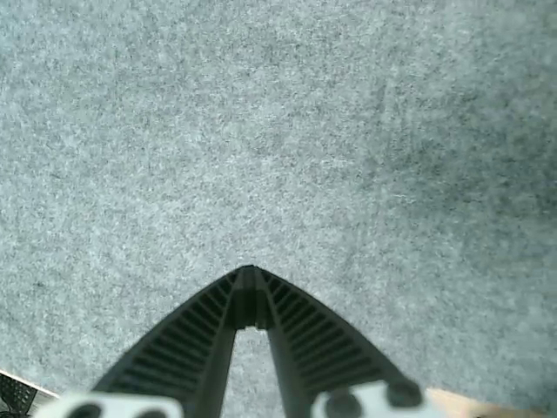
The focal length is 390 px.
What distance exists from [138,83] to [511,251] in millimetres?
240

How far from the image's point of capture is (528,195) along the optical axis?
0.637 feet

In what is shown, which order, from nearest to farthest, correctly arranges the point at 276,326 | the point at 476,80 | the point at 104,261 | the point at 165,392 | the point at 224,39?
the point at 165,392 < the point at 276,326 < the point at 476,80 < the point at 224,39 < the point at 104,261

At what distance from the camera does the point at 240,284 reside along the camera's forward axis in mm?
121

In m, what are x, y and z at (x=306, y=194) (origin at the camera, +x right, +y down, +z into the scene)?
(0.017, -0.009, 0.227)

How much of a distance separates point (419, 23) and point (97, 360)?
0.294m

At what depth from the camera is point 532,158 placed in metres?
0.193

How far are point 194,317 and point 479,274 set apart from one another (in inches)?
6.27

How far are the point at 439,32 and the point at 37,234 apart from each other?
29.4 centimetres

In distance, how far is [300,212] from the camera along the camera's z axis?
0.229 meters

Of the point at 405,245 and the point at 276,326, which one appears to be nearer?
the point at 276,326

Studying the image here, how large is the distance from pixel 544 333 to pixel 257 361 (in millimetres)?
156

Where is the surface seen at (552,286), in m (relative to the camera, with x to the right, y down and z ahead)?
(0.135, 0.037, 0.192)

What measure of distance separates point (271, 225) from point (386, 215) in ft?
0.220

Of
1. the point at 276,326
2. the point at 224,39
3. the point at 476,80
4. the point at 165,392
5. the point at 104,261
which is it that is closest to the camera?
the point at 165,392

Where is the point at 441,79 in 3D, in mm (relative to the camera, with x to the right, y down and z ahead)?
(85, -67, 203)

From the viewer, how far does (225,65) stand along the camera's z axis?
23.8 centimetres

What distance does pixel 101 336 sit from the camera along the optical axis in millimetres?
275

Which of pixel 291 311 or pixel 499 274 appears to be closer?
pixel 291 311

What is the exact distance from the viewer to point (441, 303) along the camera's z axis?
20.7 centimetres

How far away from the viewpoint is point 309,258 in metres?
0.228

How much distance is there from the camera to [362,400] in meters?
0.074

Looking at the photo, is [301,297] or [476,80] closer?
[301,297]
